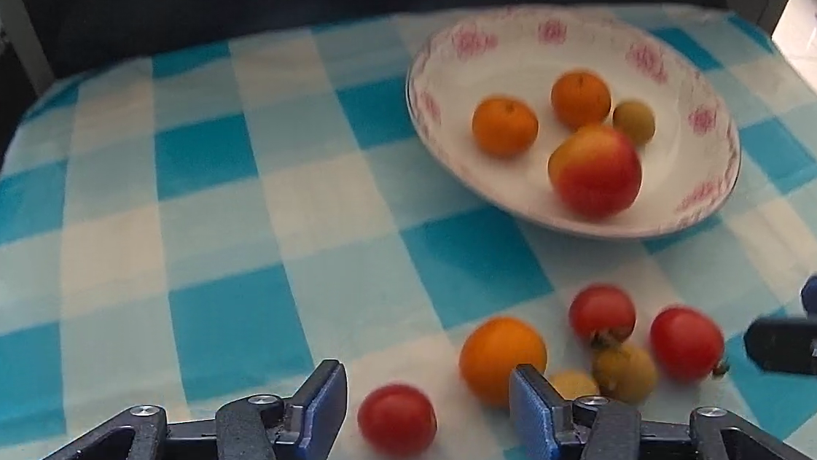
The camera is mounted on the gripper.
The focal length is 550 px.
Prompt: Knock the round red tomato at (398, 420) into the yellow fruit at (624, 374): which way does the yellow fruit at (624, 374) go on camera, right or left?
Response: Right.

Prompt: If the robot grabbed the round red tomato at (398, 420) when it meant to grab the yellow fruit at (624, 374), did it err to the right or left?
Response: Left.

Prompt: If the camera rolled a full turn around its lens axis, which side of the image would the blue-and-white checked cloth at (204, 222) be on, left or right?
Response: Left.

